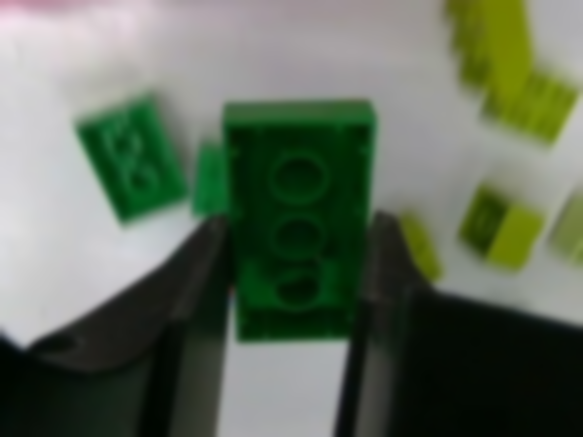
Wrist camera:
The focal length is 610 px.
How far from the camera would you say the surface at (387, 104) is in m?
Roughly 0.274 m.

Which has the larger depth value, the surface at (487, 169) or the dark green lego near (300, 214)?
I'd go with the surface at (487, 169).

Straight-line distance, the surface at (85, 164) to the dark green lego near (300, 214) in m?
Around 0.159 m, point to point.

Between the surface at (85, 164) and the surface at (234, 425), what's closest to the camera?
The surface at (85, 164) is closer to the camera.

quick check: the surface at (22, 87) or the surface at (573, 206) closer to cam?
Should be the surface at (22, 87).

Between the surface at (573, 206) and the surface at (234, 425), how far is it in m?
About 0.206 m, straight-line.

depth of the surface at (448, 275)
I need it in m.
The depth is 0.313 m.

